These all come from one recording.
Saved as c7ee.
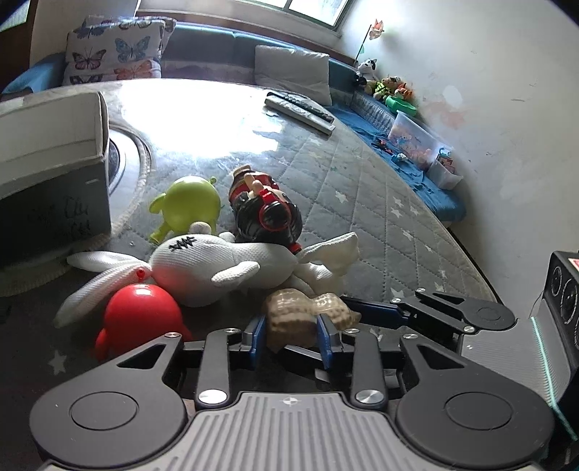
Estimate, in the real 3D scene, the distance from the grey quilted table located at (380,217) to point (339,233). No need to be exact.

4 inches

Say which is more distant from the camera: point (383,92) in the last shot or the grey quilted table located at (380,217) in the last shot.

point (383,92) in the last shot

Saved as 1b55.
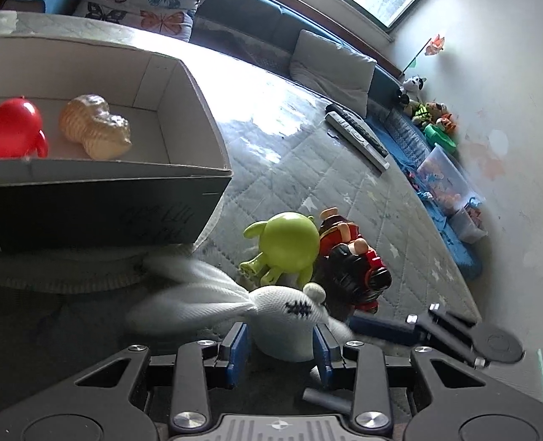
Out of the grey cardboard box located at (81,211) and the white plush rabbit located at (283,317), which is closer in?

the grey cardboard box

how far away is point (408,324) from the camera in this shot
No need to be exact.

8 inches

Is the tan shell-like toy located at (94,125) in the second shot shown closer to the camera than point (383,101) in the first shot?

yes

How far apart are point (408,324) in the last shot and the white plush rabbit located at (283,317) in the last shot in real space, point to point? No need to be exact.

4 inches

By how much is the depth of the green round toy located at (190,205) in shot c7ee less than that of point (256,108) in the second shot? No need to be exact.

10 inches

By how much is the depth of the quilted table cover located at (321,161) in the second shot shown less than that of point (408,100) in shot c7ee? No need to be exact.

54 inches

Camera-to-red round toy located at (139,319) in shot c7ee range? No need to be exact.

5 inches

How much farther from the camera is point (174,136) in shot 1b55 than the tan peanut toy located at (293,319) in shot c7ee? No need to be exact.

5 inches

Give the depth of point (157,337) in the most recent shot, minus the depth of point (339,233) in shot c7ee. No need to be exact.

-5 inches

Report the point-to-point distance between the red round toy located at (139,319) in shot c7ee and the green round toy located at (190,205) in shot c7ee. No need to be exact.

4 inches

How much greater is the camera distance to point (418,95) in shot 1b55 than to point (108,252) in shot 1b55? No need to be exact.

80 inches

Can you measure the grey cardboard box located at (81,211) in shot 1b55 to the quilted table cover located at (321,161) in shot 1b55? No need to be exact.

14 inches

